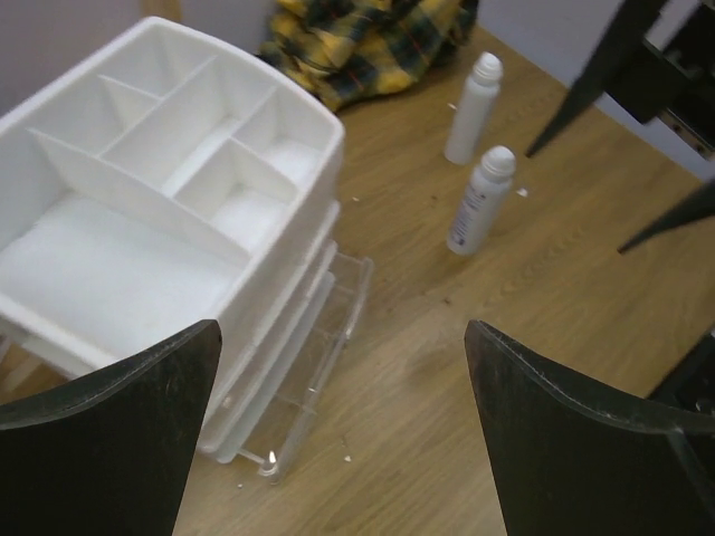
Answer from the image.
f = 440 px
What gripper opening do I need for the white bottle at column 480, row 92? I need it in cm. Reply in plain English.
In reality, the white bottle at column 480, row 92 is 4.3 cm wide.
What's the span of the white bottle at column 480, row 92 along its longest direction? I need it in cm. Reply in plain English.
The actual length of the white bottle at column 480, row 92 is close to 15.6 cm.
